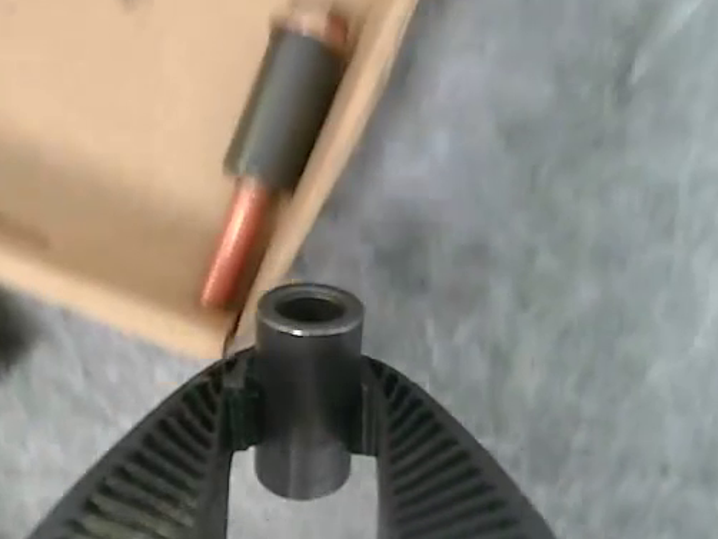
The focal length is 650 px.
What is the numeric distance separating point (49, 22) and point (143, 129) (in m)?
0.037

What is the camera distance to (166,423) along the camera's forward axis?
104 millimetres

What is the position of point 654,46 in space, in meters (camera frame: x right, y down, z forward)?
(0.081, -0.061, 0.181)

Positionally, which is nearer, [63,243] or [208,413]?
[208,413]

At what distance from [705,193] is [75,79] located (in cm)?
17.3

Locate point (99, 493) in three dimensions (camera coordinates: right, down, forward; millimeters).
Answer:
(-36, 31, 88)

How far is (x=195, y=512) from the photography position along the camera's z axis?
88 millimetres

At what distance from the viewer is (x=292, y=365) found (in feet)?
0.352

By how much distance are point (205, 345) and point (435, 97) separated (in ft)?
0.293

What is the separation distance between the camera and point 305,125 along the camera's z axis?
0.513 ft

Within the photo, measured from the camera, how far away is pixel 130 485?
0.091 m

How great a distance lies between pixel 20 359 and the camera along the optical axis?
163mm

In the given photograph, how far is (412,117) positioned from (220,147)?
2.05 inches

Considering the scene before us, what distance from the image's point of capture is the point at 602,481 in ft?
0.586

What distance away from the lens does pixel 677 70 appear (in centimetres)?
18.2

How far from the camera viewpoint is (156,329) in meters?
0.147

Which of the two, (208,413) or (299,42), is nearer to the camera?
(208,413)

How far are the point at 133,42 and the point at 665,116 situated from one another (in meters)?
0.145

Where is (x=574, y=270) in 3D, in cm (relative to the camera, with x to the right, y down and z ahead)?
(5.8, 0.0, 17.8)

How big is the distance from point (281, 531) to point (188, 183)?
0.094 metres

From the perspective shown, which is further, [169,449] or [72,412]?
[72,412]
